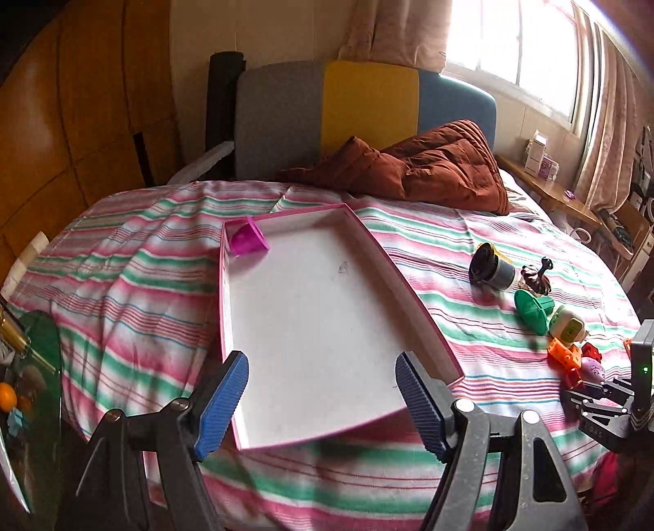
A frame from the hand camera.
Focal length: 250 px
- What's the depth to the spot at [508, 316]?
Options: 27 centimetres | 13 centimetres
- 27 centimetres
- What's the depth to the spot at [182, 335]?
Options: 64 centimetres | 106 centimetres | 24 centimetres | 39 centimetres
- 24 centimetres
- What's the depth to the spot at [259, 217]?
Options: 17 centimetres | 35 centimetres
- 35 centimetres
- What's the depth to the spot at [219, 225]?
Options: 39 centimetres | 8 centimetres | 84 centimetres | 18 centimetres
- 39 centimetres
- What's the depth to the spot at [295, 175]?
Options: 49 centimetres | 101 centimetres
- 49 centimetres
